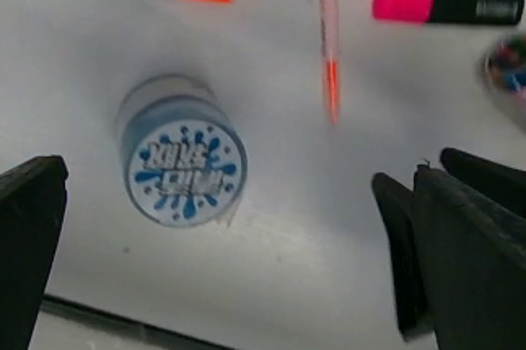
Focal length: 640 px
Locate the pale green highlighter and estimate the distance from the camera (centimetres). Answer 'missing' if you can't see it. missing
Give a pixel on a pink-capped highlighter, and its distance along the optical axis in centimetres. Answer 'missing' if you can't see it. (447, 0), 39.7 cm
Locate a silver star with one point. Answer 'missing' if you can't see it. missing
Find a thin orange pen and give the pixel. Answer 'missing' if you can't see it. (328, 12)
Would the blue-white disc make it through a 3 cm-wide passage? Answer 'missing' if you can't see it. No.
